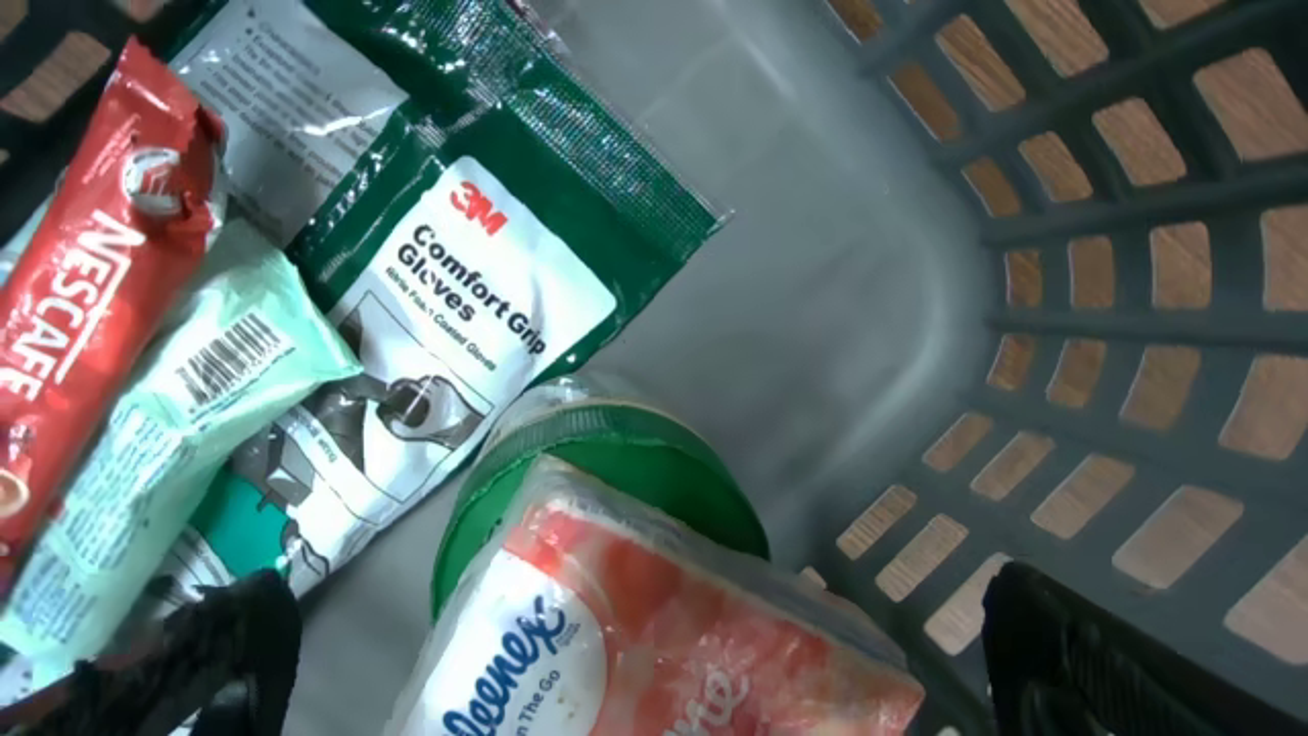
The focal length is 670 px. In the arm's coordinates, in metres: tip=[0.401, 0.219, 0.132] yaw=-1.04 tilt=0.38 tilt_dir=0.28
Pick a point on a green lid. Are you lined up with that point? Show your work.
Green lid: pixel (620, 440)
Spot straight below the gripper: (648, 600)
Gap right in the image ≈ -0.003 m
Gap up in the image ≈ 0.018 m
Image right, in the arm's axes = (cos(yaw), sin(yaw)) = (cos(-1.04), sin(-1.04)) = (0.506, -0.862)
Image up, in the arm's axes = (-sin(yaw), cos(yaw)) = (0.862, 0.506)
Move = gap right × image right + gap up × image up = -0.003 × (0.506, -0.862) + 0.018 × (0.862, 0.506) = (0.014, 0.012) m
Goal = tip + move = (0.401, 0.219) + (0.014, 0.012) = (0.415, 0.231) m
Length of the move = √(0.014² + 0.012²) = 0.018 m
Lined up (within 0.02 m)? 0.018 < 0.02, so yes
